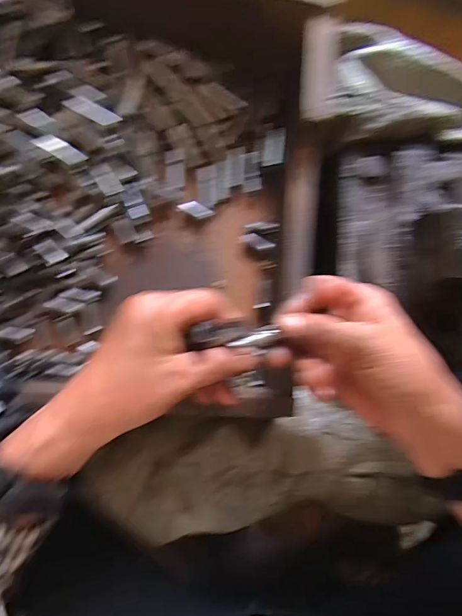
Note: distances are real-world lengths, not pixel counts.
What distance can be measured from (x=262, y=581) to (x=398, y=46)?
665 mm

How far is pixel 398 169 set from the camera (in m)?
0.317

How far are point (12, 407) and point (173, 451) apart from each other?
14.2cm

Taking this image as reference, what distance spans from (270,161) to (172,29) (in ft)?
0.588

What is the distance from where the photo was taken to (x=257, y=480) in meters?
0.328

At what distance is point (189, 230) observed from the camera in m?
0.341

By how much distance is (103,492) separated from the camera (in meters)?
0.310

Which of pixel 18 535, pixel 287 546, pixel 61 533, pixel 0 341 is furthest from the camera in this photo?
pixel 287 546

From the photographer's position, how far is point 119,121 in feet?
1.010

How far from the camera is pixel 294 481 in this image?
32.7 centimetres

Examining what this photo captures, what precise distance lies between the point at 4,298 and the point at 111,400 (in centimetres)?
15.9

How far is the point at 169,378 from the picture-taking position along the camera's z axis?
21.6cm

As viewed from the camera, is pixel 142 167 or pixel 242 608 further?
pixel 242 608

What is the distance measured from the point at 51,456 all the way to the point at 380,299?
0.223m

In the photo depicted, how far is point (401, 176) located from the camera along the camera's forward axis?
316mm

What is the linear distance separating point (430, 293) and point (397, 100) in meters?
0.174

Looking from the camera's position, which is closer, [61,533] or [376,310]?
[376,310]

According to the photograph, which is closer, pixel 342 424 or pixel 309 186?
pixel 309 186

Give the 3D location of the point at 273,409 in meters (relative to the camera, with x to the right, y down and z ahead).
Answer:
(0.034, 0.080, 0.290)

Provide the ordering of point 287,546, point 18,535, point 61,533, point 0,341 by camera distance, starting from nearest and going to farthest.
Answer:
point 18,535 → point 0,341 → point 61,533 → point 287,546

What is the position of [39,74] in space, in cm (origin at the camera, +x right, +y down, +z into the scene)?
(-15.1, -18.4, 28.8)

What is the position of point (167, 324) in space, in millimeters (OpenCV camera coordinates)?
(-36, 9, 209)

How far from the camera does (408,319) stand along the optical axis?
0.239m
